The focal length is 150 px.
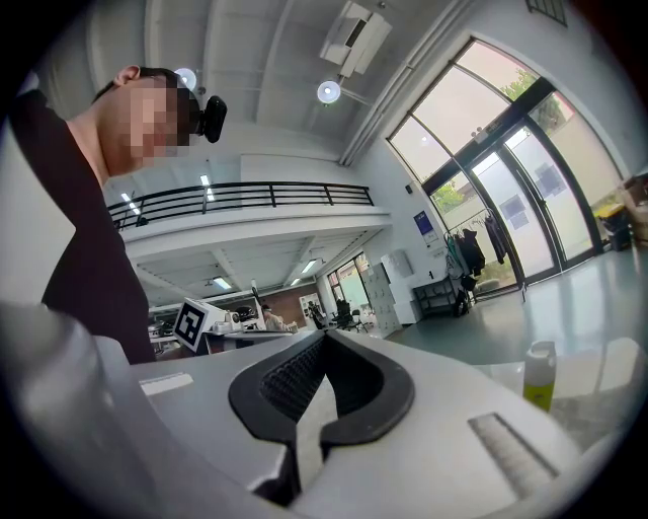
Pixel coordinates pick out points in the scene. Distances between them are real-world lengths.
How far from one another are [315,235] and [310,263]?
162.8cm

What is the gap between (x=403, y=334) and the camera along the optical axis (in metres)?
2.57

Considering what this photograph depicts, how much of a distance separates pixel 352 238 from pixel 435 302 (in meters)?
2.81

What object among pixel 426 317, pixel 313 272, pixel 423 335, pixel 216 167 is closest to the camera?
pixel 423 335

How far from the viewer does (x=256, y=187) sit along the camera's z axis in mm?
2859

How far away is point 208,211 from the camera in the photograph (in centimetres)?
240.9

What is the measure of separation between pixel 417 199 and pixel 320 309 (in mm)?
4932

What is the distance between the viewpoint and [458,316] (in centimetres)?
208.6

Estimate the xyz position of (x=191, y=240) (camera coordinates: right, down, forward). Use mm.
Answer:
(-1996, -222, 1848)

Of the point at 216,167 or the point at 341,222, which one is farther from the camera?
the point at 216,167

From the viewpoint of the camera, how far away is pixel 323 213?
9.276 ft

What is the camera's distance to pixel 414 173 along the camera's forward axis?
3.01 metres

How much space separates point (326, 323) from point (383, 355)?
615.0 cm

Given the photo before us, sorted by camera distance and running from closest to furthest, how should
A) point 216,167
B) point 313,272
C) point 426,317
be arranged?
1. point 426,317
2. point 216,167
3. point 313,272

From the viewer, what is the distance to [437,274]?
8.856 feet

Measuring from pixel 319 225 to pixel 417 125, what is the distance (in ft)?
10.91

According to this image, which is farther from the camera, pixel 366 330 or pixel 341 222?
pixel 366 330

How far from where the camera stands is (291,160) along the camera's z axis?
3.60m

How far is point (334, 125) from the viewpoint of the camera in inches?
152.99

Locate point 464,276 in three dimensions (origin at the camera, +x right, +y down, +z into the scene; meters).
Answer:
(2.454, 0.366, 2.164)

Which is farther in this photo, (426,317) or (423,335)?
(426,317)

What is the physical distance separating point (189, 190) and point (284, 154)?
8.133 feet

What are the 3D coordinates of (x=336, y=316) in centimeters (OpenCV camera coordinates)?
(40.5, 232.1, 557.2)
